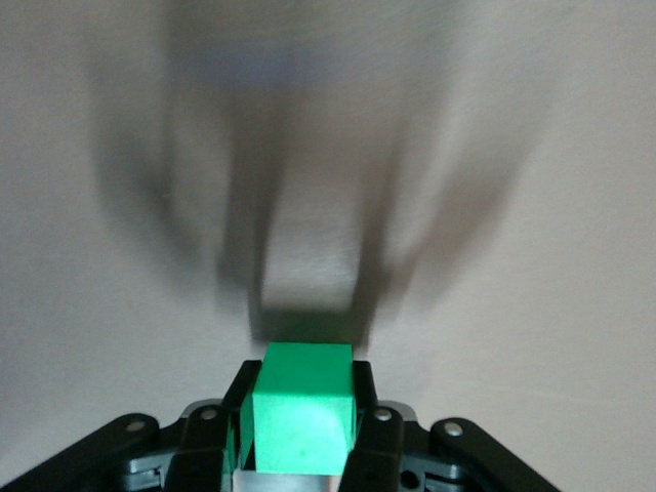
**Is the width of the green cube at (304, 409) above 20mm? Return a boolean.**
true

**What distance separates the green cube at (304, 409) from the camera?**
128mm

